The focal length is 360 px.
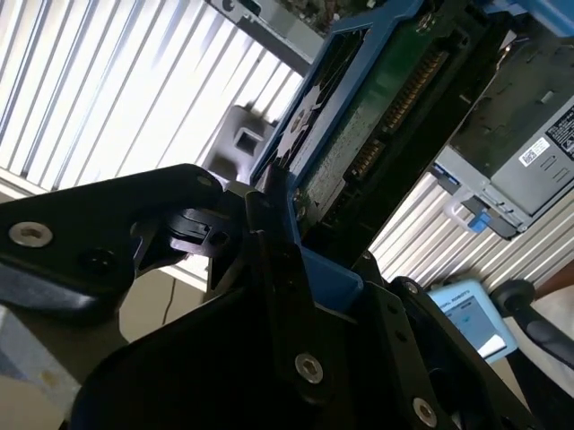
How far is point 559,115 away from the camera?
30.1 cm

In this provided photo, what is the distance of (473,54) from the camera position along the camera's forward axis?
4.05 inches

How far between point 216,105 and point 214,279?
0.38m

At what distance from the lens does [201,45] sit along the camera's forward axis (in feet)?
1.36

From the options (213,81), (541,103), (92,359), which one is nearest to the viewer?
(92,359)

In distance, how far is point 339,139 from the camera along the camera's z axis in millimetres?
129

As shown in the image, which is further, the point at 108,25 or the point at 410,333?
the point at 108,25

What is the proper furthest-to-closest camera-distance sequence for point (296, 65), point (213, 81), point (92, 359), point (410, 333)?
point (213, 81)
point (296, 65)
point (410, 333)
point (92, 359)

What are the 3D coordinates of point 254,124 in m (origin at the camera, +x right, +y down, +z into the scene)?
(-0.039, -0.111, 0.447)

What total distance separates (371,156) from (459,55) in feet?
0.12

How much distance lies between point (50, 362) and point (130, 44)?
43.9 cm

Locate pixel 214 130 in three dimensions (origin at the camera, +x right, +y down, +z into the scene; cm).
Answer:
(-9.2, -10.7, 46.0)

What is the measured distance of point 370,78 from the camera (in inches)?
4.92

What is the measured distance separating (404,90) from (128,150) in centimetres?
43.6

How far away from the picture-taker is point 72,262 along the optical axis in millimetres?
68

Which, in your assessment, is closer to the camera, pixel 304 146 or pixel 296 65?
pixel 304 146

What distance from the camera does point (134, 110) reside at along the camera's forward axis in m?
0.45

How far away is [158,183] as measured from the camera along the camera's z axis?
0.10m

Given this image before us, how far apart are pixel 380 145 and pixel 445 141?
0.064 ft

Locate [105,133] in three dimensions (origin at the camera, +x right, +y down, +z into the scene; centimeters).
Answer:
(-23.3, -10.3, 45.7)

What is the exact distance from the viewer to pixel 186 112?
44.8 cm

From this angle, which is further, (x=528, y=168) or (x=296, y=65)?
(x=296, y=65)

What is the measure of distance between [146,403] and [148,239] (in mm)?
49
